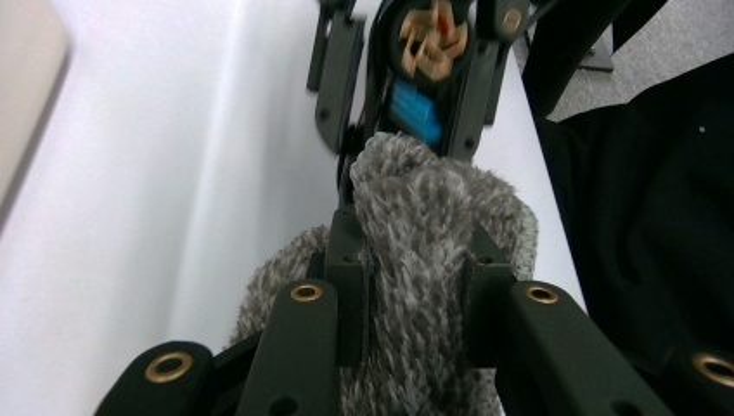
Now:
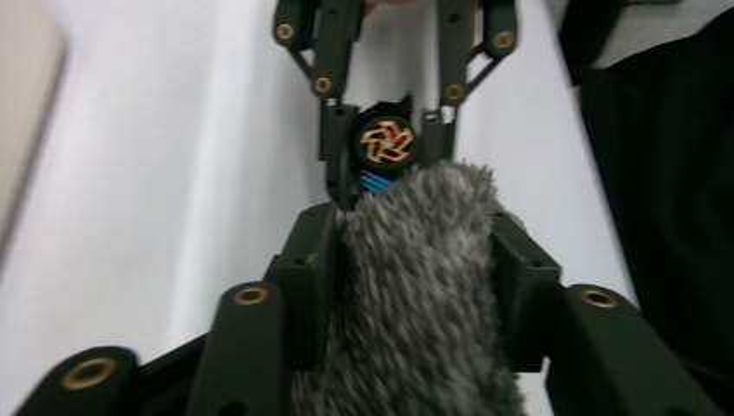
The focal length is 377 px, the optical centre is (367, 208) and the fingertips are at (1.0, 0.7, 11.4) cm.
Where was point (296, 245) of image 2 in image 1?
[341, 243]
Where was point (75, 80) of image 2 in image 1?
[74, 80]
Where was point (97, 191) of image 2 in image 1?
[94, 193]
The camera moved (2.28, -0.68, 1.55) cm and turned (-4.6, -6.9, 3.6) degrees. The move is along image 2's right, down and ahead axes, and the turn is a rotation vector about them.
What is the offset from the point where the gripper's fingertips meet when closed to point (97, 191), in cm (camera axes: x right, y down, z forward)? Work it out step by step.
In image 1: (94, 193)
Lens distortion: small
Without the rotation = (94, 193) rotated by (4.6, 6.9, -3.6) degrees = (156, 179)
Parallax in x = 156 - 97 = 59 px
Pixels from centre = 156 - 367 = -211 px
Depth = (focal length · move right - pixels from centre · move ahead) / parallax = (377 · 2.28 - (-211) · 1.55) / 59 = (859.56 - (-327.05)) / 59 = 1186.61 / 59 = 20.1 cm
Right of the camera = (x - centre x) · depth / focal length = (97 - 367) · 20.1 / 377 = -14.4 cm
Down from the camera = (y - centre y) · depth / focal length = (191 - 208) · 20.1 / 377 = -0.9 cm
From the fingertips = (right, down, depth) - fingertips = (-14.4, -0.9, 20.1) - (1.0, 0.7, 11.4) = (-15.4, -1.6, 8.7) cm
Between the fingers? no
